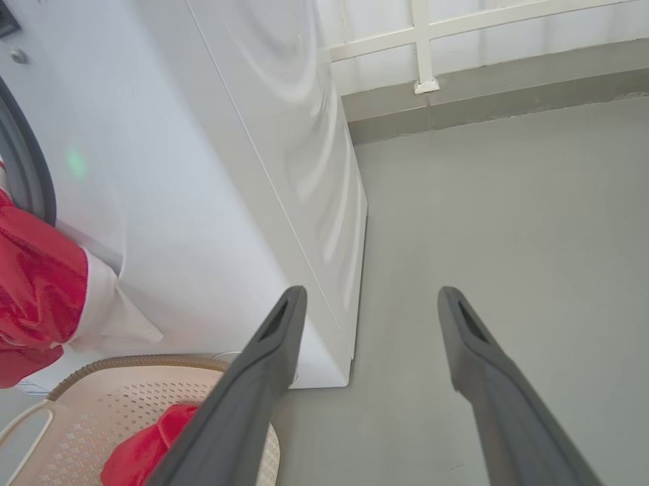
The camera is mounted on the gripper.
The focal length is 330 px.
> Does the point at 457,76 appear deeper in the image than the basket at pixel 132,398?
Yep
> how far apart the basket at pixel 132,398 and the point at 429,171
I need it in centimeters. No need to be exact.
73 cm
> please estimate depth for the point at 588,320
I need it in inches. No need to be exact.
16 in
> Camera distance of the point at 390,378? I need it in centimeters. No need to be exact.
44 cm
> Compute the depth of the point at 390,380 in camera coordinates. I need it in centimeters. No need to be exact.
43 cm
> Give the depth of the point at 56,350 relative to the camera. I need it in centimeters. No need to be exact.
32 cm
